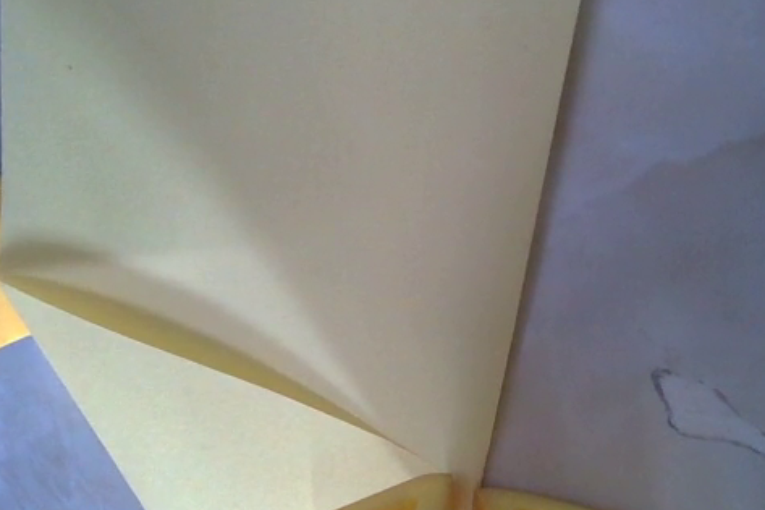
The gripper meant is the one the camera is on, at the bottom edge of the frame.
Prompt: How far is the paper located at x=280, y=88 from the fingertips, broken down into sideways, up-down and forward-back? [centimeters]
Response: left by 2.8 centimetres; up by 5.6 centimetres; forward by 2.3 centimetres

